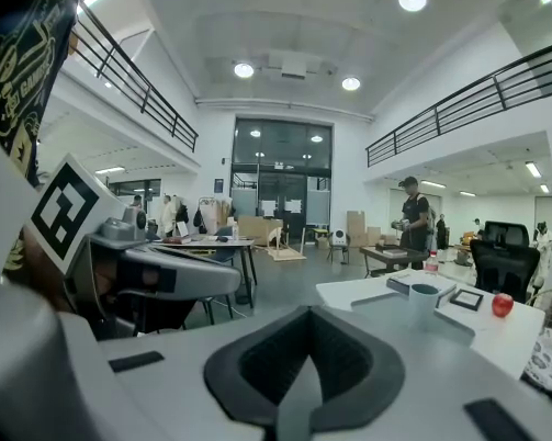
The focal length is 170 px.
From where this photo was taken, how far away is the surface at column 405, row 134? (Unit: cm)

Roughly 329.0 cm.

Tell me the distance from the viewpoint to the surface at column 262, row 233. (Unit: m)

I'd say 5.090 m.

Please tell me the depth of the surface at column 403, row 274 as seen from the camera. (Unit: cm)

Its depth is about 59.1 cm.

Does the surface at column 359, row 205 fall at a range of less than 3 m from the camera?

no

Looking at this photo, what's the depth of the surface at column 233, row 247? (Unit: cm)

Looks like 173.8 cm.

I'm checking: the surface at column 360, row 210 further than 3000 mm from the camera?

yes

